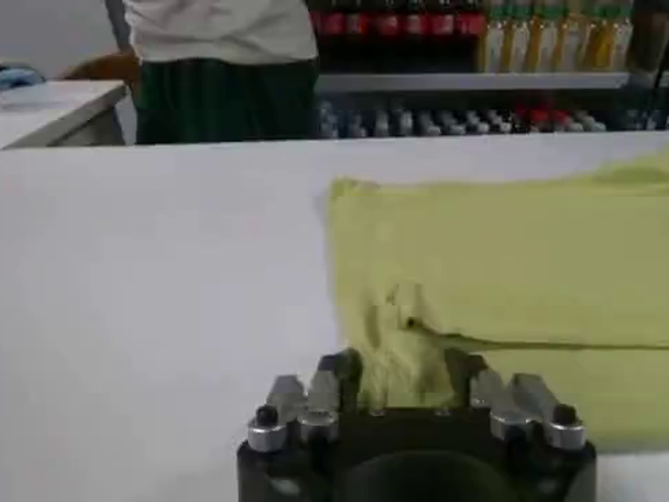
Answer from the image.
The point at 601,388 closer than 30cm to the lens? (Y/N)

Y

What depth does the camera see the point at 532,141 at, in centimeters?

51.5cm

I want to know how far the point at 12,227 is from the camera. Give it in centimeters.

37.5cm

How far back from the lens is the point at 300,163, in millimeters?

476mm

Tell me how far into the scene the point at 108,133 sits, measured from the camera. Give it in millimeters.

836mm

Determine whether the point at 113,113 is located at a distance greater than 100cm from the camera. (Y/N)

N

